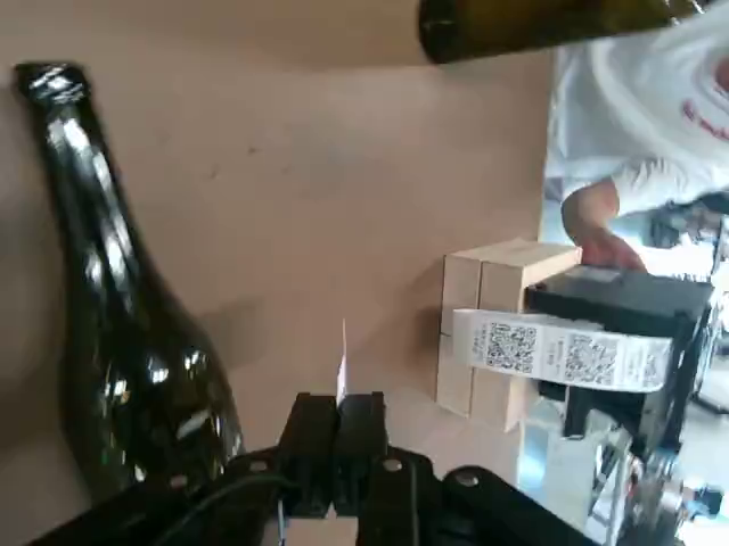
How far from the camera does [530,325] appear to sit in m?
0.42

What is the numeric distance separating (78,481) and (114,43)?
0.26m

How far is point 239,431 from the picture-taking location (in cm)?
26.0

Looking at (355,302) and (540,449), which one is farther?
(540,449)

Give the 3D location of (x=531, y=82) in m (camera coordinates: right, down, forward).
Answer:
(0.232, -0.277, 0.621)

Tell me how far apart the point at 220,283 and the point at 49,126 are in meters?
0.15

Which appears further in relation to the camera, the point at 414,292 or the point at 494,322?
the point at 414,292

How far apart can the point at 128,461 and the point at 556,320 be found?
0.39m

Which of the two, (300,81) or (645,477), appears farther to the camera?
(645,477)

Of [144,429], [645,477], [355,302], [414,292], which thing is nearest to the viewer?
[144,429]

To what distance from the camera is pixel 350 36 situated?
36.2cm

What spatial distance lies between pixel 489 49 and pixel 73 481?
1.527 ft

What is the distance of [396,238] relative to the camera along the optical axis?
45.3cm

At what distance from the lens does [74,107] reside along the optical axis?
0.19 m

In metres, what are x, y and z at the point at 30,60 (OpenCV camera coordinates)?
(-0.165, -0.106, 0.214)

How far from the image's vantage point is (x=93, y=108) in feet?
0.65

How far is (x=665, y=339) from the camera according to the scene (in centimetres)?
39.6

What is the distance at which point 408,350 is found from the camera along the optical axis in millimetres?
505

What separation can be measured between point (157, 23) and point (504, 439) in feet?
2.54

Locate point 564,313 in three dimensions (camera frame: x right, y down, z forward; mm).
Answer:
(202, 37, 452)

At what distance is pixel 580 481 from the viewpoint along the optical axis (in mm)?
2329

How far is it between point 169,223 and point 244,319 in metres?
0.09

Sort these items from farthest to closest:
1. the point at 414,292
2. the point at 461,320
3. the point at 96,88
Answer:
the point at 414,292 → the point at 461,320 → the point at 96,88
